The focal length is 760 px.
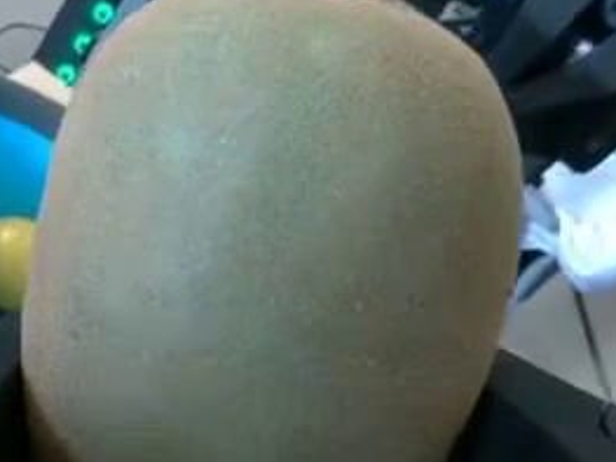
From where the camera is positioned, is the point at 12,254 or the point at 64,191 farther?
the point at 12,254

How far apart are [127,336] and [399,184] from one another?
26 millimetres

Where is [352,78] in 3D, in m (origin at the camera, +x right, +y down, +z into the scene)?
(0.003, -0.013, 0.066)

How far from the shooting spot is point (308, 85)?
65 millimetres

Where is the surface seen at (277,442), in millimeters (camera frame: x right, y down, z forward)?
(-3, 18, 67)

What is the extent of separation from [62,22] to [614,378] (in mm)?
2840

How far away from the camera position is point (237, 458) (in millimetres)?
67

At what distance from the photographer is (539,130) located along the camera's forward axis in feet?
0.986

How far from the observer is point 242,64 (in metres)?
0.065

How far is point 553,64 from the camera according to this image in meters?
0.316

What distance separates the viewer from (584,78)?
29.8 cm

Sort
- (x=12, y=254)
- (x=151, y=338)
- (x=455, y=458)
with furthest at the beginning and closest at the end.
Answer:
(x=12, y=254), (x=455, y=458), (x=151, y=338)

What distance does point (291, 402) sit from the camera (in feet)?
0.217

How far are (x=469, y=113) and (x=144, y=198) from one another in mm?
29

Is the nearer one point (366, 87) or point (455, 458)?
point (366, 87)

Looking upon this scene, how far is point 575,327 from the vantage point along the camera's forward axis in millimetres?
3912

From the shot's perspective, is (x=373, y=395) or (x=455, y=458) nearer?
(x=373, y=395)

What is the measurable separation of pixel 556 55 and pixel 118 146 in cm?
27.9

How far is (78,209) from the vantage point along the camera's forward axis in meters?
0.066

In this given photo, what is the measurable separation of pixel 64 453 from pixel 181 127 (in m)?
0.033

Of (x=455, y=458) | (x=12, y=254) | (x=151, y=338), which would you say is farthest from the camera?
(x=12, y=254)

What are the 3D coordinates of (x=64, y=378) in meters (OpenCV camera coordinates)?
(-0.022, 0.014, 0.067)
